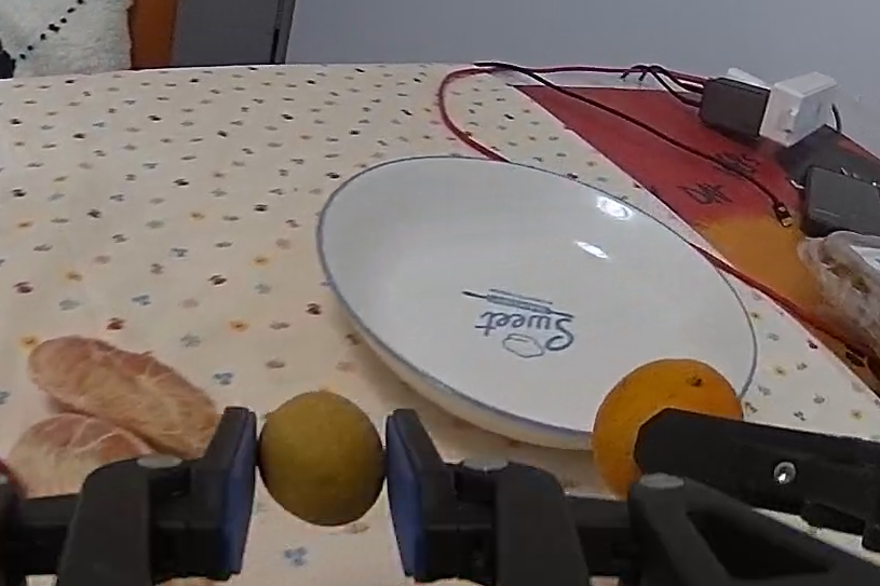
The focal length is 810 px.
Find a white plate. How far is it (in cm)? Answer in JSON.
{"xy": [512, 288], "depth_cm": 39.1}
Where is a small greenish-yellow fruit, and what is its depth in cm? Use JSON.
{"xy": [321, 453], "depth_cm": 13.8}
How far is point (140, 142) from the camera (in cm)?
46.8
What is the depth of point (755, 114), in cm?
65.2
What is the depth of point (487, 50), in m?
1.437
